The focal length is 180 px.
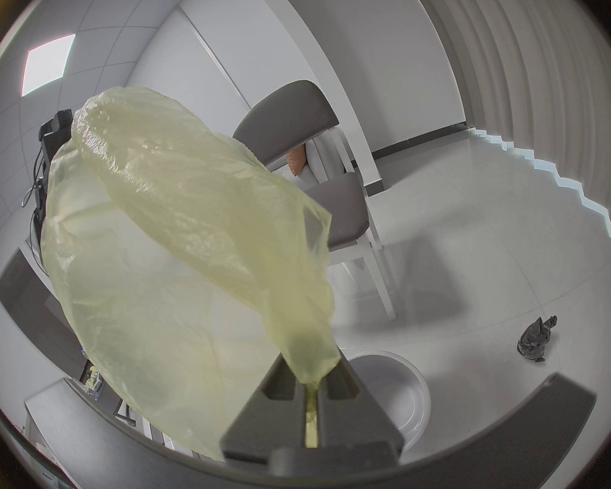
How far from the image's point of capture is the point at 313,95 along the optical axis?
46.2cm

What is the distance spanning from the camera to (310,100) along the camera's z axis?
473mm

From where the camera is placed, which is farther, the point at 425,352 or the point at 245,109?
the point at 245,109

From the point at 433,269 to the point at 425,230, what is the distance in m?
0.247

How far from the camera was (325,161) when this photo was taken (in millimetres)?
1111

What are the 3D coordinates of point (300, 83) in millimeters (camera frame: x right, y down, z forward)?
(-18, -520, 450)

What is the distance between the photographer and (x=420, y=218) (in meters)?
0.850

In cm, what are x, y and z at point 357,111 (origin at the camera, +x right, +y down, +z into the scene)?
(50.4, -129.4, 144.4)

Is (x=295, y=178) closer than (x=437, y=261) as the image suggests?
No

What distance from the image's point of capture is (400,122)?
140.5cm

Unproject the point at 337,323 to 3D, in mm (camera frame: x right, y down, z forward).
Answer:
(130, 323, 690)

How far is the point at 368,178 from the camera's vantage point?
1.196 meters

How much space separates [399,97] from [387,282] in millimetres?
1725

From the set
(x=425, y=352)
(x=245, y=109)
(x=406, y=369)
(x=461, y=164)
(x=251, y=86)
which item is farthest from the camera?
(x=245, y=109)

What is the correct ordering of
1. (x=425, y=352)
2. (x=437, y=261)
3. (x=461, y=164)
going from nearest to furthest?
(x=425, y=352), (x=437, y=261), (x=461, y=164)

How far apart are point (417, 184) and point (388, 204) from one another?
272 millimetres

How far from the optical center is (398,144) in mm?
1560

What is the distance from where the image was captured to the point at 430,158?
3.970 ft

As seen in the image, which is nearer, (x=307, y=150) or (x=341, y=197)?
(x=341, y=197)

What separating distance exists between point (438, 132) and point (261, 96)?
1884mm

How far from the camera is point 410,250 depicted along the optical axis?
0.745 m

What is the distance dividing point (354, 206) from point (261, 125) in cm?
45.5

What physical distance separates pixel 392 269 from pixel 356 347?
1.192 feet
